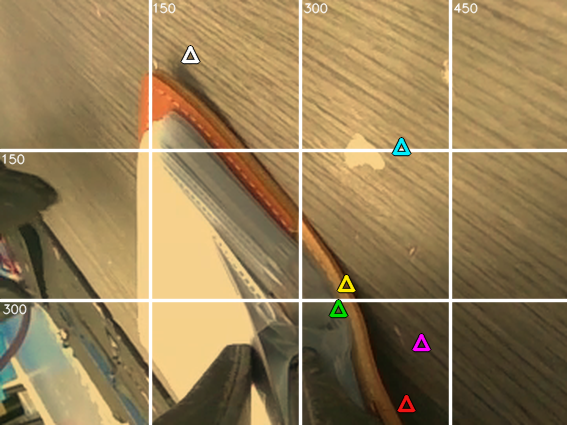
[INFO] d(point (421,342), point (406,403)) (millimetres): 19
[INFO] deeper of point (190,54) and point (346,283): point (190,54)
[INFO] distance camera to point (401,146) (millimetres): 115
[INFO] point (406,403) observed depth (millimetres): 141
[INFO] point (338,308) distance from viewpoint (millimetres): 141
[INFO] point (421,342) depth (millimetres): 129
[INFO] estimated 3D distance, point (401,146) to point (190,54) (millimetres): 72
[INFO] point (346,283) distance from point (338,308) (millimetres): 6
